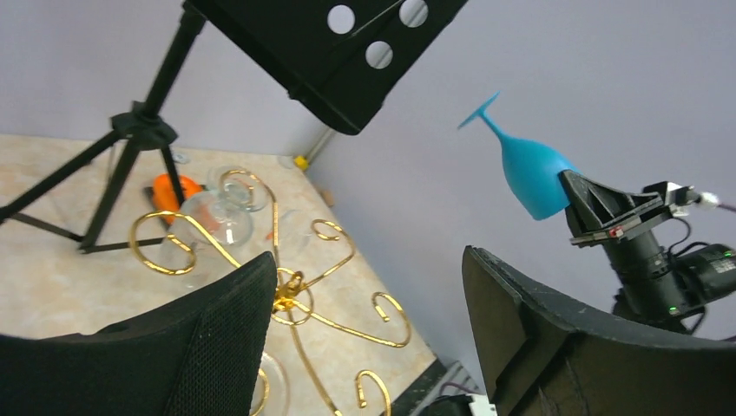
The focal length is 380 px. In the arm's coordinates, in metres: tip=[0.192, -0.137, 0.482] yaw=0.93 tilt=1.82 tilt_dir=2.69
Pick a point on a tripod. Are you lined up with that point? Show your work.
Tripod: at (139, 126)
Where the gripper would land if it went straight down: below the picture
Gap right in the picture ≈ -0.182 m
Gap up in the picture ≈ 0.279 m
Picture right, in the arm's axes = (cos(yaw), sin(yaw)) = (cos(0.93), sin(0.93)) = (0.598, 0.802)
Picture up, in the arm's axes = (-sin(yaw), cos(yaw)) = (-0.802, 0.598)
Move = gap right × picture right + gap up × picture up = -0.182 × (0.598, 0.802) + 0.279 × (-0.802, 0.598) = (-0.333, 0.021) m
Goal = tip + move = (0.192, -0.137) + (-0.333, 0.021) = (-0.141, -0.116) m
Length of the move = √((-0.333)² + 0.021²) = 0.334 m
Lined up (within 0.02 m)? 0.334 ≥ 0.02, so no
